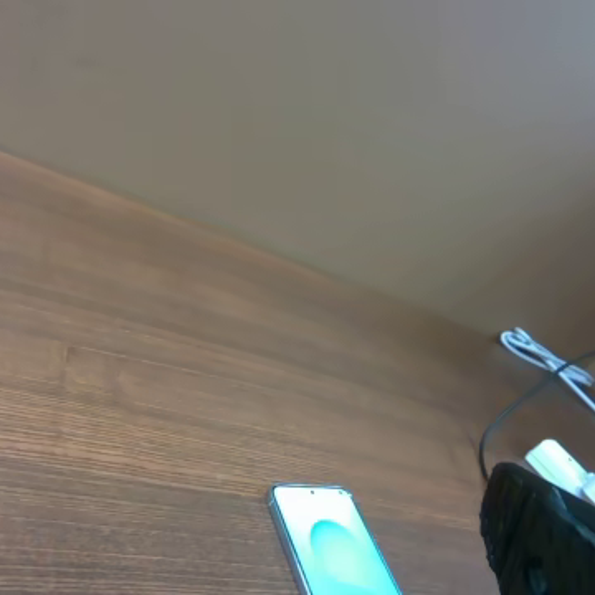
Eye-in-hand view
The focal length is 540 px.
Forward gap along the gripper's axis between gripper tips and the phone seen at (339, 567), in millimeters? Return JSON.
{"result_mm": 147}
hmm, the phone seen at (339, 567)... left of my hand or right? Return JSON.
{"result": "right"}
